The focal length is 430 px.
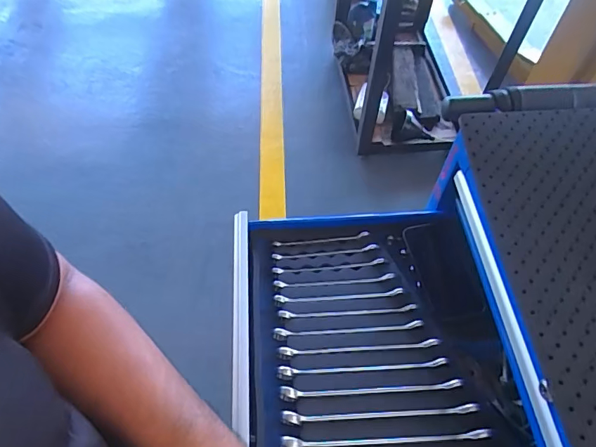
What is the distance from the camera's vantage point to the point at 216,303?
64.39 inches

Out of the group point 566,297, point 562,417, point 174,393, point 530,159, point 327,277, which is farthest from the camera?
point 327,277

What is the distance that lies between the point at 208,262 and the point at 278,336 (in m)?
1.113

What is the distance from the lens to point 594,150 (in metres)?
0.585

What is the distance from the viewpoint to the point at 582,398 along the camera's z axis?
410 millimetres

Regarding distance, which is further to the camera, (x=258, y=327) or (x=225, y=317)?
(x=225, y=317)

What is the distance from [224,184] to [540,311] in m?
1.551

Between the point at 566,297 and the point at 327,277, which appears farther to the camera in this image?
the point at 327,277

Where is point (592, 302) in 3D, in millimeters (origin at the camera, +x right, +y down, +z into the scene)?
(306, 83, 465)

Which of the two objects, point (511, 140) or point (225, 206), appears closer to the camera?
point (511, 140)

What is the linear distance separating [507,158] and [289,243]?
324 millimetres

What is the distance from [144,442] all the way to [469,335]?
448 mm

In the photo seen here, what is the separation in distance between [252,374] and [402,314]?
223mm

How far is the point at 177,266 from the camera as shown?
167.1cm

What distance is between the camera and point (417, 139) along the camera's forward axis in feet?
6.632

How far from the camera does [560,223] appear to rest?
1.711 ft

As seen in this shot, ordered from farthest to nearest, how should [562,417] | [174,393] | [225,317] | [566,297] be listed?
[225,317]
[566,297]
[562,417]
[174,393]

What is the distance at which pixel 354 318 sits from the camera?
614mm

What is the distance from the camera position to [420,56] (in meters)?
2.521

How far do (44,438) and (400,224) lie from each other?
579 mm

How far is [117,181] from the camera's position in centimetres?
182.8

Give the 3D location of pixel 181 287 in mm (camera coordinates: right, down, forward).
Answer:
(-451, 249, 1658)

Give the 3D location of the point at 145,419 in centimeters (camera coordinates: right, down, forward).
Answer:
(-12.3, 15.7, 34.2)
